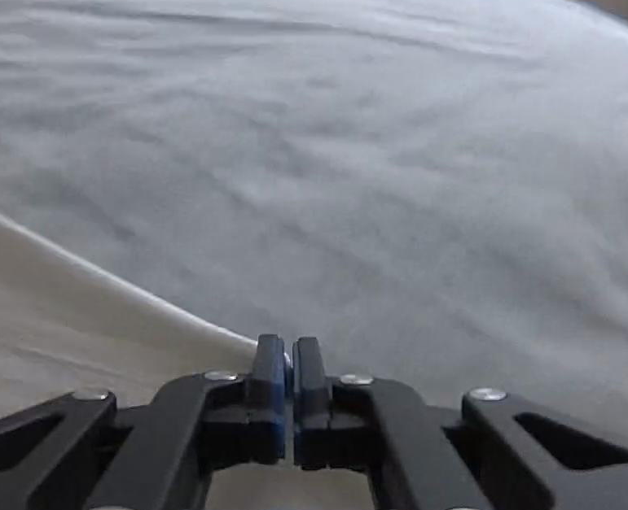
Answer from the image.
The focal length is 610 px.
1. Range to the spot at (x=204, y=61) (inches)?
Estimated at 15.1 in.
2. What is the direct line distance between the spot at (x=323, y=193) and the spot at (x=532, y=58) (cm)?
Just about 43.6 cm.
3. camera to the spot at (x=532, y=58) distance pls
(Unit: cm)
Around 61.4 cm.
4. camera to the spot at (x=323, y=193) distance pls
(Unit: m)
I'd say 0.297 m.
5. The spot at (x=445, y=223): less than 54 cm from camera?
Yes.
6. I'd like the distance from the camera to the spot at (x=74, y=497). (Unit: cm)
I'd say 7.1 cm.
